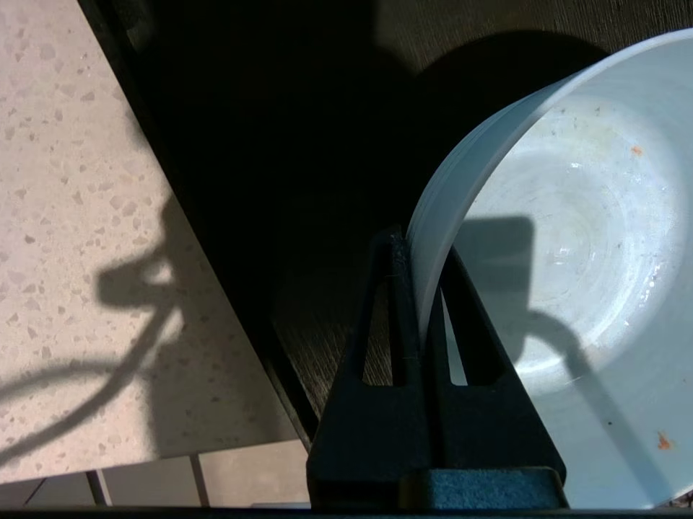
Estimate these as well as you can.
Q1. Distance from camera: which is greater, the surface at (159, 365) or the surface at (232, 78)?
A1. surface at (159, 365)

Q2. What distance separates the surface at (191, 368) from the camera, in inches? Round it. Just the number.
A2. 7

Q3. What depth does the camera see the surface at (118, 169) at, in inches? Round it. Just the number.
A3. 6

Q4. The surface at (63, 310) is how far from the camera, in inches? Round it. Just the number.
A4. 7

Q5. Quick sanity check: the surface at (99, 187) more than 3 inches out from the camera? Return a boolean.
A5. True

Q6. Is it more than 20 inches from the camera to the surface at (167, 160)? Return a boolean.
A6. False

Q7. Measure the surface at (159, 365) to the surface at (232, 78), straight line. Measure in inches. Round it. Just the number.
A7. 4

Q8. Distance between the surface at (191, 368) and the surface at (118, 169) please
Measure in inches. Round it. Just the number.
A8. 3

